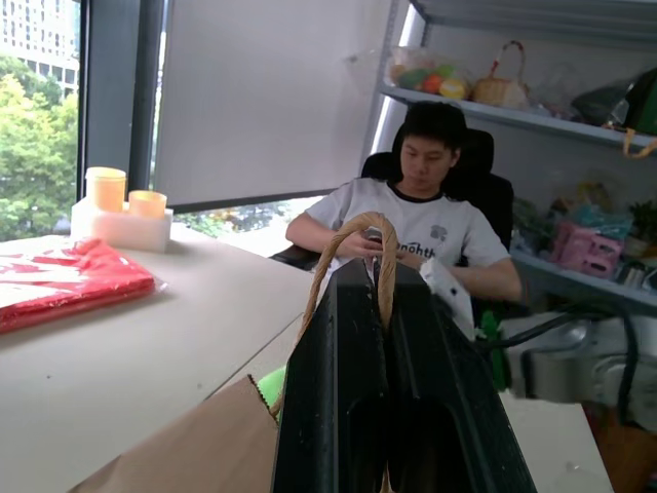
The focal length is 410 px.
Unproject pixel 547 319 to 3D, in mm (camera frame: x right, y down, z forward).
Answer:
(168, 56, 307)

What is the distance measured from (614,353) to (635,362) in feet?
0.045

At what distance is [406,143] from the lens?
106.8cm

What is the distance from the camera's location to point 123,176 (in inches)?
26.50

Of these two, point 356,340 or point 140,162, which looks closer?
point 356,340

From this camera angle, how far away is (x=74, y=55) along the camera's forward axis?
0.939 meters

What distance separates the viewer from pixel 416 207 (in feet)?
3.695

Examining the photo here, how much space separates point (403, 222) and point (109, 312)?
80.6 centimetres

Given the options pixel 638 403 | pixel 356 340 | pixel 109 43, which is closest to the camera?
pixel 356 340

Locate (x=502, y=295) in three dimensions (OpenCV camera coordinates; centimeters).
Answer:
(44.6, 12.4, 102.9)

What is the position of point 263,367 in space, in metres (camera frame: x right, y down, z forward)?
(-0.072, 0.135, 0.452)

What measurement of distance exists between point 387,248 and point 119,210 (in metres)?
0.685

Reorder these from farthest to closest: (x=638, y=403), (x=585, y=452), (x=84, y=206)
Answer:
(x=84, y=206), (x=585, y=452), (x=638, y=403)

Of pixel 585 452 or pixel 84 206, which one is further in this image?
pixel 84 206

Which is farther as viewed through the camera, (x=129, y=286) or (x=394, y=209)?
(x=394, y=209)

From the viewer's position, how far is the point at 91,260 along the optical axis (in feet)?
1.786

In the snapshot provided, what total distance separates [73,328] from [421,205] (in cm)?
89.9

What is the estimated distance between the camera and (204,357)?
1.460ft

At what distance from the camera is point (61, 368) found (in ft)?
1.243

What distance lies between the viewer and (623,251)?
132.1 centimetres

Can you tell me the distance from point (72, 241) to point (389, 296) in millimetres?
643

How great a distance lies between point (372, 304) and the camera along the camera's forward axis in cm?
7.3

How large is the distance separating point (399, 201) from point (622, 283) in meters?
0.826
